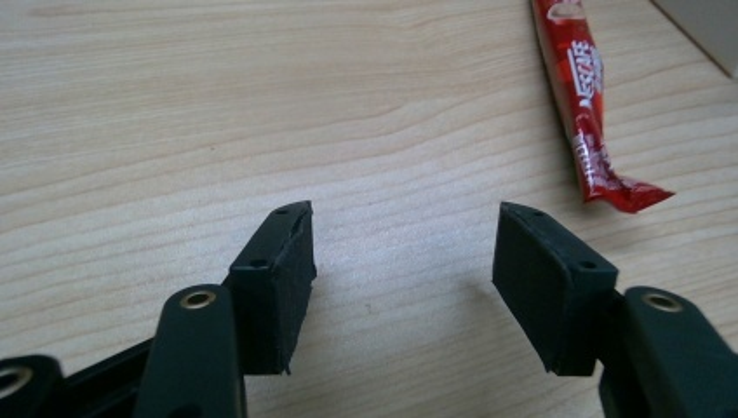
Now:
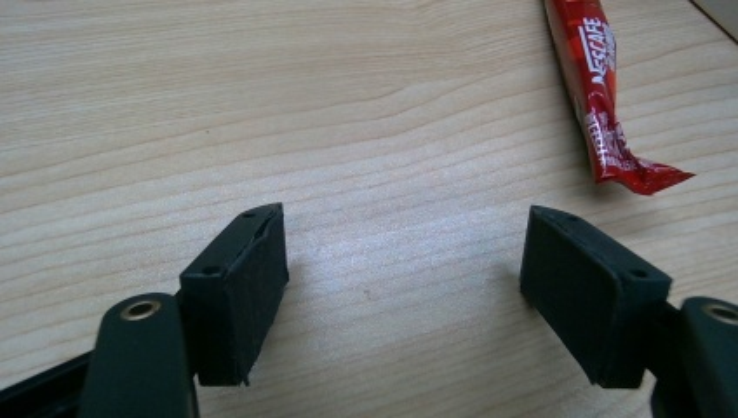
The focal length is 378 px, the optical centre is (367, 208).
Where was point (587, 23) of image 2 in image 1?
[575, 46]
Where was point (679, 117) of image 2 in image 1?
[662, 136]
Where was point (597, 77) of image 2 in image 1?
[585, 100]
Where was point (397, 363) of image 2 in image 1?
[397, 374]
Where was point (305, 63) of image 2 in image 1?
[306, 81]
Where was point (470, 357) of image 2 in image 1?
[466, 368]
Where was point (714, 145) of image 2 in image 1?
[694, 163]
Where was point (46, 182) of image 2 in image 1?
[55, 197]
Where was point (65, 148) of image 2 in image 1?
[73, 164]
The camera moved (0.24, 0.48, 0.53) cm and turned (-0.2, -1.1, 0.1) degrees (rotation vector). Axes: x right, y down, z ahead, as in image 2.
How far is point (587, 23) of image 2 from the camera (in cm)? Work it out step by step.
In image 1: (575, 46)
Lens distortion: small
With the camera's turn undone = (575, 46) rotated by (0.2, 1.1, -0.1) degrees = (585, 42)
Parallax in y = 42 - 23 = 19 px
Pixels from centre = 42 - 208 = -166 px
Depth = (focal length * move down - pixels from centre * move ahead) / parallax = (378 * 0.48 - (-166) * 0.53) / 19 = (181.44 - (-87.98)) / 19 = 269.42 / 19 = 14.2 cm
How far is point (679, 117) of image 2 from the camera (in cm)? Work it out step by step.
In image 1: (662, 136)
Lens distortion: small
With the camera's turn undone = (662, 136) rotated by (0.2, 1.1, -0.1) degrees = (674, 133)
Parallax in y = 133 - 117 = 16 px
Pixels from centre = 133 - 208 = -75 px
Depth = (focal length * move down - pixels from centre * move ahead) / parallax = (378 * 0.48 - (-75) * 0.53) / 16 = (181.44 - (-39.75)) / 16 = 221.19 / 16 = 13.8 cm
